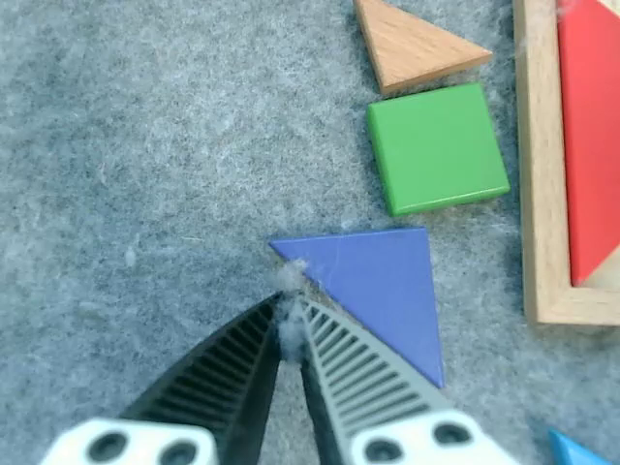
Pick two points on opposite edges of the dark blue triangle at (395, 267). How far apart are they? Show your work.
True size ≈ 3.2 cm
Edge pixels: (354, 316), (426, 232)
Apparent size = √((426 - 354)² + (316 - 232)²) = 111 px
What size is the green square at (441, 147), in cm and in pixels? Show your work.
True size ≈ 3.5 cm
Edge pixels: (377, 161), (494, 137)
Apparent size = √((494 - 377)² + (161 - 137)²) = 119 px
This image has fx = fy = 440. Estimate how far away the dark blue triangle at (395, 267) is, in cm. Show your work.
Depth = focal length × true size / apparent size = 440 × 3.2 / 111 = 12.7 cm
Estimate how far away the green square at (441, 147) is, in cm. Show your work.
Depth = focal length × true size / apparent size = 440 × 3.5 / 119 = 12.9 cm
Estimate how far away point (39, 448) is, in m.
0.14
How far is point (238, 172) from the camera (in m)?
0.14
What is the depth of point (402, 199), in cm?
12.8
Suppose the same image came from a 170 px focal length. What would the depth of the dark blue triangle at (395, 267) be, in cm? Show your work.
Depth = focal length × true size / apparent size = 170 × 3.2 / 111 = 4.9 cm
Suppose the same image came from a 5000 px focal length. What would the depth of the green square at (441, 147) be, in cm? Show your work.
Depth = focal length × true size / apparent size = 5000 × 3.5 / 119 = 147.1 cm
